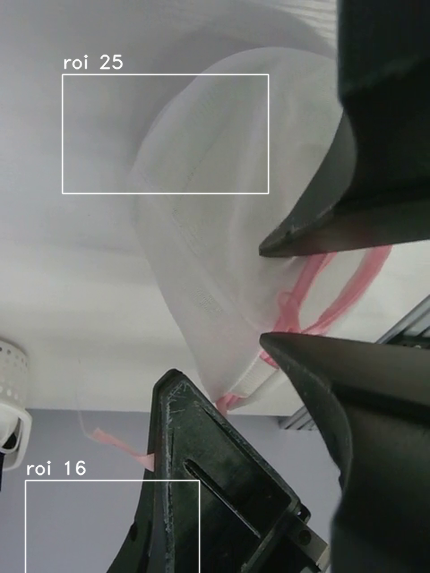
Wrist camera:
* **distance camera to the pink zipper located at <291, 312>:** 5 inches
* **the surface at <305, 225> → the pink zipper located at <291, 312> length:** 2 inches
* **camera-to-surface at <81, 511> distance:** 23 inches
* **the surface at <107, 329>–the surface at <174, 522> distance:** 12 inches
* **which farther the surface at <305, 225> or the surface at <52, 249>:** the surface at <52, 249>
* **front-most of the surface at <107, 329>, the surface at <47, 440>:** the surface at <107, 329>
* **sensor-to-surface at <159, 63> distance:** 8 inches
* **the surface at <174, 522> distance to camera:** 6 inches
